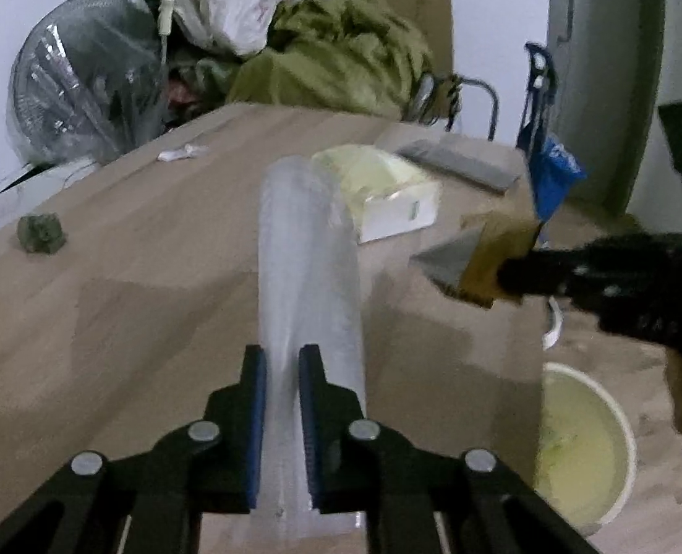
> Give me the depth of the wooden table at 134,306. Answer in centimetres. Leave out the unit.
26.5
> Checking: how far is the wrapper at 479,251 from my camera right now? Answer in centimetres. Leave out the unit.
19.7
> What's farther from the viewpoint: the spot at pixel 572,261 or the spot at pixel 76,258?
spot at pixel 76,258
> From the wrapper at 479,251, how far is the wooden table at 134,306? Answer in centimetres. Leave out the unit.
24.9
> Depth reading at the spot at pixel 152,257? Answer in centimetres. Leave out the unit.
31.5
> What's the spatial distance between the spot at pixel 525,169 and the spot at pixel 127,304? Answer in centimetres. Leave out the unit.
56.8
> I want the one farther from the camera, the spot at pixel 532,81 or the spot at pixel 127,304.
spot at pixel 532,81
> Can you tell how far the spot at pixel 487,295 is from the camera? Answer in centimetres. Leave out the unit.
20.1
